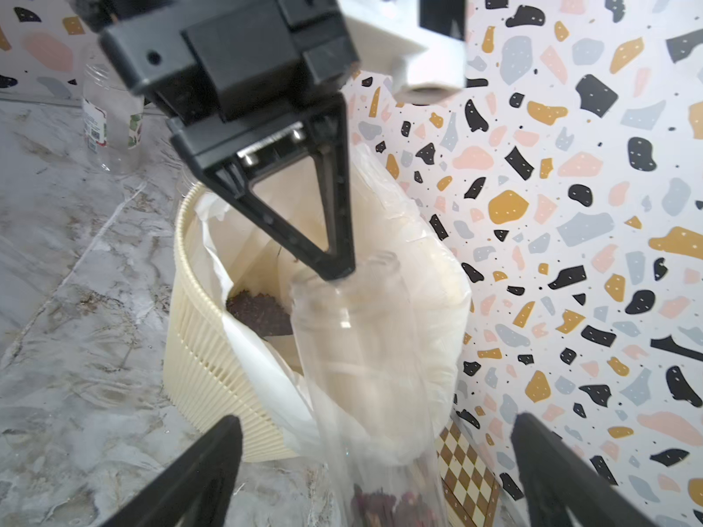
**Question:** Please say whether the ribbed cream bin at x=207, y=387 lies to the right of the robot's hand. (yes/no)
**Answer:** no

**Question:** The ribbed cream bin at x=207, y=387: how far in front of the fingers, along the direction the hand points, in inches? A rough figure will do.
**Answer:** 5 in

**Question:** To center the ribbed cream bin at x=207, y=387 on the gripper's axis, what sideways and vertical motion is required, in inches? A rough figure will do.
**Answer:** 6 in left, then 5 in down

